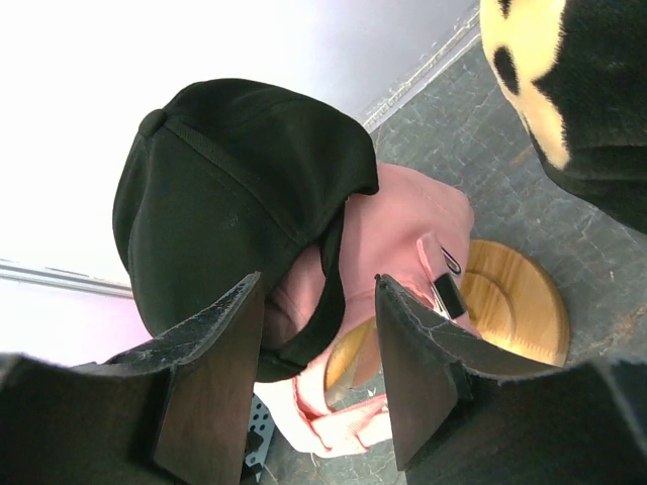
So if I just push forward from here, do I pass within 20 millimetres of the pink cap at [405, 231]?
no
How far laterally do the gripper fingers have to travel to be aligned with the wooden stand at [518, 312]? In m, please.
right: 0.155 metres
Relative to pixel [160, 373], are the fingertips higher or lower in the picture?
higher
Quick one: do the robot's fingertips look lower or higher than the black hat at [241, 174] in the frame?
lower
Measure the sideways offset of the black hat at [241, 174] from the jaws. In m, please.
left: 0.036 metres
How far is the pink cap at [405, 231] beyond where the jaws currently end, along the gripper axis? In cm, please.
4.6 centimetres
